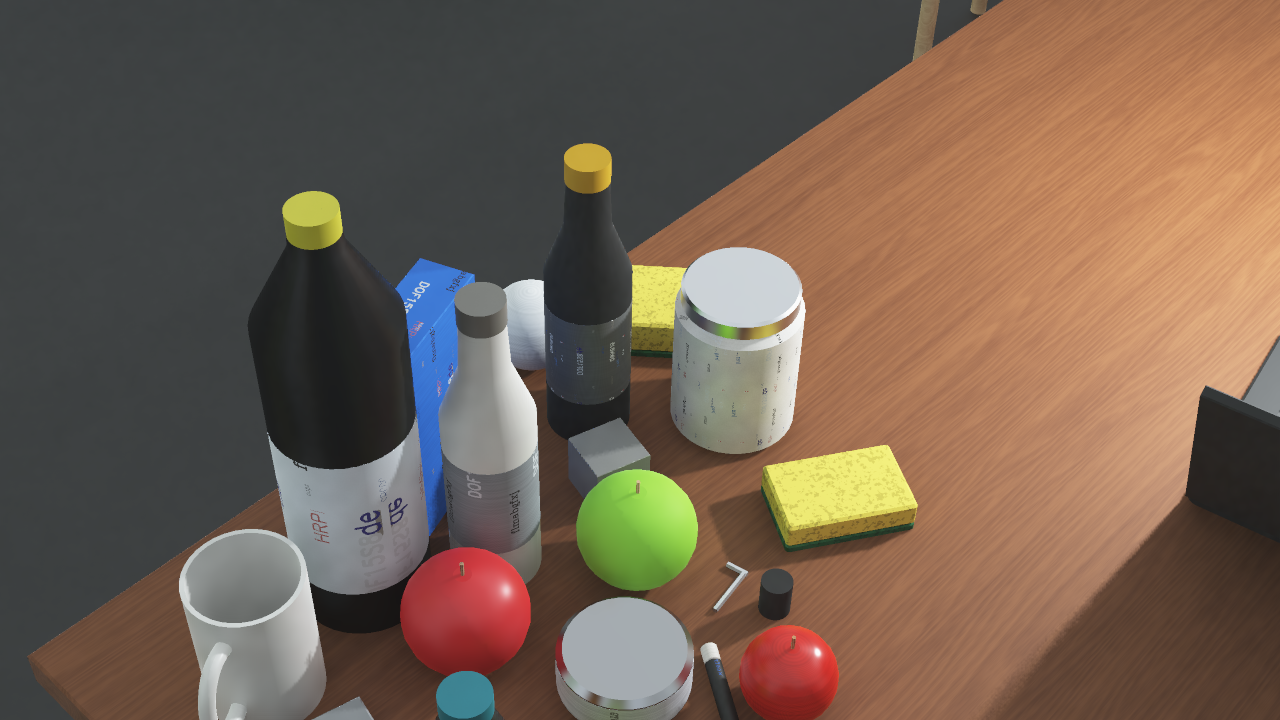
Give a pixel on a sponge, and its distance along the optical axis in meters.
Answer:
(838, 498), 1.131 meters

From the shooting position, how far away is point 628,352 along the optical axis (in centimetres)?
116.2

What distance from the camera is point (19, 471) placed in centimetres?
223.8

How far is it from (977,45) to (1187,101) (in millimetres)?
197

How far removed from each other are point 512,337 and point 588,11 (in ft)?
6.472

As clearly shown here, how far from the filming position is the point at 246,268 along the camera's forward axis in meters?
2.544

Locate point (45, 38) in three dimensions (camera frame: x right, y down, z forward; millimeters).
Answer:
(-1055, -570, 2982)

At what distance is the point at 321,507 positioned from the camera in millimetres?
991

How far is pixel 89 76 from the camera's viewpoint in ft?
9.515

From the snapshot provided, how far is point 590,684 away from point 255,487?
4.297 ft

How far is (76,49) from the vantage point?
2959mm

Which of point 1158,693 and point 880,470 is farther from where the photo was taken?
point 880,470

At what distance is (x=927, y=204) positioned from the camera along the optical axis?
140.3 cm

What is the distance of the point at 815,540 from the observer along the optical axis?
3.694ft

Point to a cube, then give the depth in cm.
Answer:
(604, 454), 113.5 cm

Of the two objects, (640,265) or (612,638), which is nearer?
(612,638)

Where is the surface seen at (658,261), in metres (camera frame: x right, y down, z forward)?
(0.015, -0.079, 1.344)

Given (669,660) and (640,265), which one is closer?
(669,660)

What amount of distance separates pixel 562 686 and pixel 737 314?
27.0 cm
